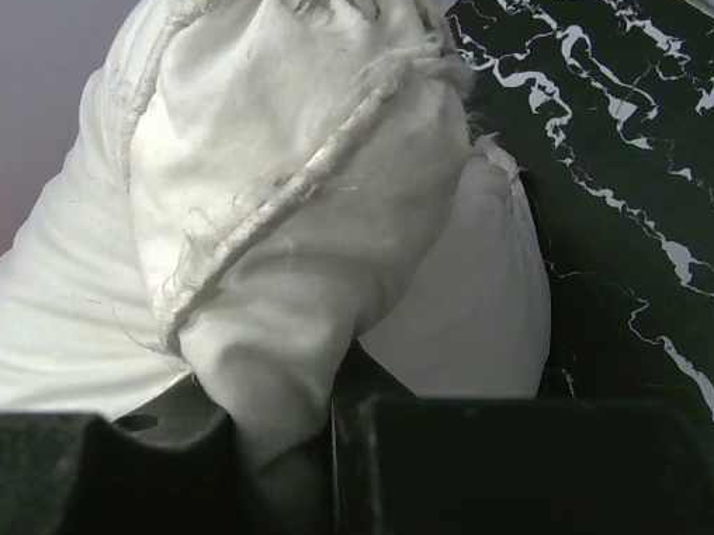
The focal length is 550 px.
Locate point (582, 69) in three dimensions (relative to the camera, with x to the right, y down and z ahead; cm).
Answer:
(15.9, -14.0, 39.5)

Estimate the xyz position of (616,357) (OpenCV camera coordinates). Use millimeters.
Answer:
(153, 53, 334)

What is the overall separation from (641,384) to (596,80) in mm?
206

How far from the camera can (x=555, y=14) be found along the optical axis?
421mm

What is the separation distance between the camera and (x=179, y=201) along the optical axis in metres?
0.098

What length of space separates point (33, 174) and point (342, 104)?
0.483 m

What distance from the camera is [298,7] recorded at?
0.309ft

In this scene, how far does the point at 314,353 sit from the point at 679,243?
1.011ft

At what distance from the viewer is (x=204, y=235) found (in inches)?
3.69

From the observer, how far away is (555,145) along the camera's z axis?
393 mm

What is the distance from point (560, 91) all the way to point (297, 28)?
0.356 metres

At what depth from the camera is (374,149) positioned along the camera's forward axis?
95 mm

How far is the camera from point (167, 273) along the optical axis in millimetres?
96

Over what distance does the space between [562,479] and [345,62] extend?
77mm

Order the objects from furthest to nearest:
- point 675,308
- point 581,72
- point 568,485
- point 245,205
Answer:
point 581,72 > point 675,308 > point 245,205 > point 568,485

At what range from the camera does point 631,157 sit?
359 millimetres

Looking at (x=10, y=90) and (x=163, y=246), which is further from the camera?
(x=10, y=90)

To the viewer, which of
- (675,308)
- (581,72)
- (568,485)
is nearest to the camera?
(568,485)

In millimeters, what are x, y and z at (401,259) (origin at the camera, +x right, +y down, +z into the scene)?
(8, -2, 104)

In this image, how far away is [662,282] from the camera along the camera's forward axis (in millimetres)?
329

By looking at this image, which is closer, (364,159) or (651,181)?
(364,159)

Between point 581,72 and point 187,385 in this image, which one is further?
point 581,72

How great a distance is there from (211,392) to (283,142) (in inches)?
1.69
